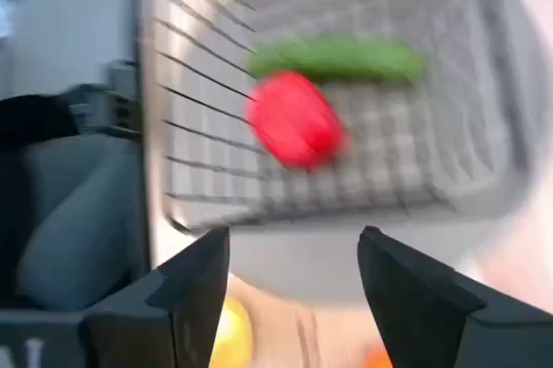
Query: On which side should I place a label so it sits over the basket at pixel (433, 157), left or right?
Result: Right
Query: Would a gripper entering from the right border of the photo reach the basket at pixel (433, 157) sooner than one entering from the left border?
Result: Yes
Query: With y measured upward from the image's bottom edge, which of the red pepper at pixel (292, 117) or the green cucumber comes first when sorting by y descending?
Result: The green cucumber
